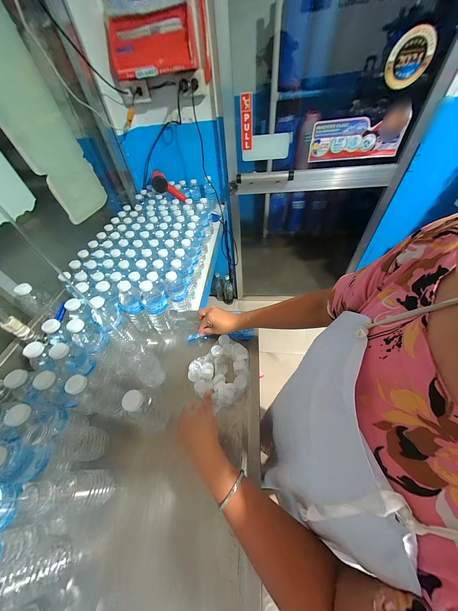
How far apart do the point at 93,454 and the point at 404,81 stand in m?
1.58

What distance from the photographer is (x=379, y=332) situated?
0.718ft

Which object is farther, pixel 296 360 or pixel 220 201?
pixel 296 360

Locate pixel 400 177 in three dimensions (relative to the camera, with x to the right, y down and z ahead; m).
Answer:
(0.884, -0.661, 1.030)

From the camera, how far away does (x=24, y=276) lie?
56.2 centimetres

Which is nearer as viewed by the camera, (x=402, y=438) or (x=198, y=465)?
(x=402, y=438)

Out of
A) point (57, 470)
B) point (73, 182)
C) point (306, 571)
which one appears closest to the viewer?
point (306, 571)

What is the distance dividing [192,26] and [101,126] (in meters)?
0.59

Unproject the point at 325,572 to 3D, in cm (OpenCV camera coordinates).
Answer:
(10.8, 29.7, 22.3)

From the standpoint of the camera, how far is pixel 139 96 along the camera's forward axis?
0.89 meters

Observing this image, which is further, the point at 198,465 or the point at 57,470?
the point at 57,470

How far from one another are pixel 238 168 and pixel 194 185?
0.25 meters

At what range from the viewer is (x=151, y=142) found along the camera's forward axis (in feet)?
3.32

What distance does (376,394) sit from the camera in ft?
0.63

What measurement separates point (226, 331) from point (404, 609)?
44.0 cm

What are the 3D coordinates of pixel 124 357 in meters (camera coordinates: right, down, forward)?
(-0.292, 0.145, 0.560)

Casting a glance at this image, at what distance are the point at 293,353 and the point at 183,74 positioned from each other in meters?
1.60

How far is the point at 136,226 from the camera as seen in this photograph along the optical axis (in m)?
0.80

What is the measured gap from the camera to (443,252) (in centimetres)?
19.7

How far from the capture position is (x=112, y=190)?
1.02 m

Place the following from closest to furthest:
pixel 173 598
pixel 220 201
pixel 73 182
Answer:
pixel 173 598, pixel 73 182, pixel 220 201

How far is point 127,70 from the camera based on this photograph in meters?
0.79

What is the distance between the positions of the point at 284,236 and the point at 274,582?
2489 millimetres
